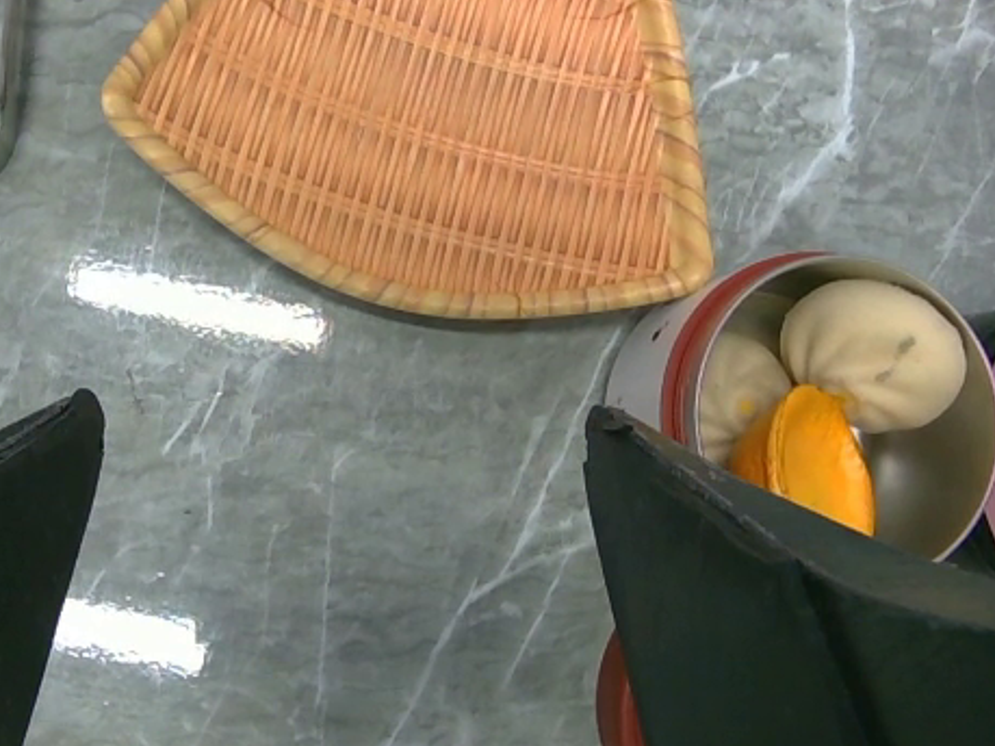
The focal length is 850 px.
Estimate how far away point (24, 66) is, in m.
0.338
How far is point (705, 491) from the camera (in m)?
0.102
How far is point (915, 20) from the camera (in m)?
0.384
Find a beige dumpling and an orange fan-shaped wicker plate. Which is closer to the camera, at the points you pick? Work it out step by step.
Beige dumpling: at (866, 341), depth ≈ 28.0 cm
Orange fan-shaped wicker plate: at (412, 76), depth ≈ 34.3 cm
Comparison: 28.0 < 34.3
Closer to the camera: beige dumpling
